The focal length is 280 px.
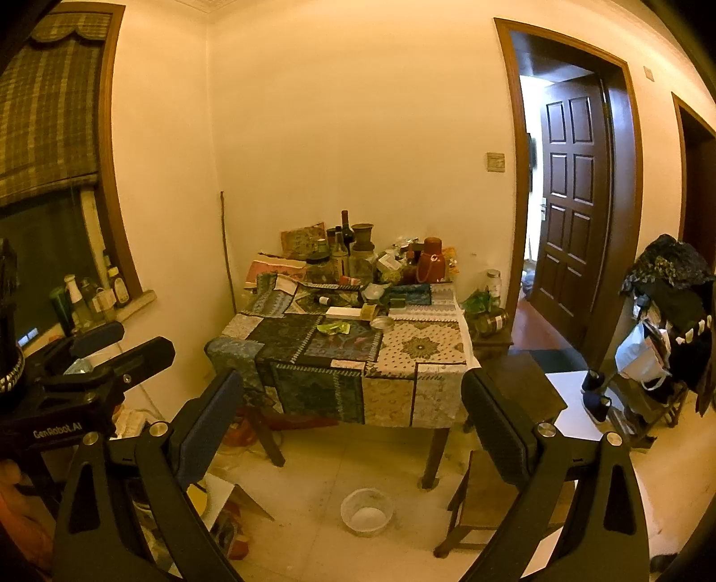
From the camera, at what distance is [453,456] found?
1023 millimetres

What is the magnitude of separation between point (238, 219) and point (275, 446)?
113.1cm

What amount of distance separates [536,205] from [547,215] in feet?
0.920

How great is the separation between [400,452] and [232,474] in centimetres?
78.4

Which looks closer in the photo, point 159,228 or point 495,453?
point 495,453

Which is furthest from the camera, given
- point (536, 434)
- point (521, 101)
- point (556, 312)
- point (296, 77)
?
point (556, 312)

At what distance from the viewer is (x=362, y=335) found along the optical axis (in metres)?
0.756

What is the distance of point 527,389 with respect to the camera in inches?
31.09

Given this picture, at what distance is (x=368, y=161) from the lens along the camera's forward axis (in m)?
1.093

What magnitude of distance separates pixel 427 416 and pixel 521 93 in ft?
4.300

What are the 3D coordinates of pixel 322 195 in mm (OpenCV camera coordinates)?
(-129, -462, 1203)

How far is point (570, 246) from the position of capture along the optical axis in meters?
1.472

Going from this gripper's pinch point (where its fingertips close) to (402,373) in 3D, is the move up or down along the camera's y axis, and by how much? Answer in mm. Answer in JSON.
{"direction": "down", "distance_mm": 141}

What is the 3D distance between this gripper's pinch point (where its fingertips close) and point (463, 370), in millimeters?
529

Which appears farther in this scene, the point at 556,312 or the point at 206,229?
the point at 556,312

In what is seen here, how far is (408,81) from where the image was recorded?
88.5 cm

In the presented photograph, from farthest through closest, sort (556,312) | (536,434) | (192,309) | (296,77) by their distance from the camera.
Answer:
(556,312) → (192,309) → (296,77) → (536,434)

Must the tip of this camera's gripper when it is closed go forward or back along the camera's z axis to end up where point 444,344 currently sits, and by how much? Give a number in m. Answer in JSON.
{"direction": "forward", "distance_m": 0.545}

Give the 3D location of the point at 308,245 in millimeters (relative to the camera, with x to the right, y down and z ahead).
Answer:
(-202, -243, 1284)

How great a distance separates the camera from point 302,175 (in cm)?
117.7

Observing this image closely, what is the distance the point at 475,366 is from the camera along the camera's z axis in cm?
59.2

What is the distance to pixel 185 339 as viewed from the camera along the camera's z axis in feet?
3.713

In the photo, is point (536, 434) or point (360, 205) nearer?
point (536, 434)

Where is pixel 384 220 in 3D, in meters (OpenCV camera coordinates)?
(0.152, -0.342, 1.196)

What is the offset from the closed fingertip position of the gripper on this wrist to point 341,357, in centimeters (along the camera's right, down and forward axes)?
(-2.5, 11.7, 54.5)

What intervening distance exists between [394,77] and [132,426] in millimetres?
1501

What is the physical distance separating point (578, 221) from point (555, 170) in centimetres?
44.5
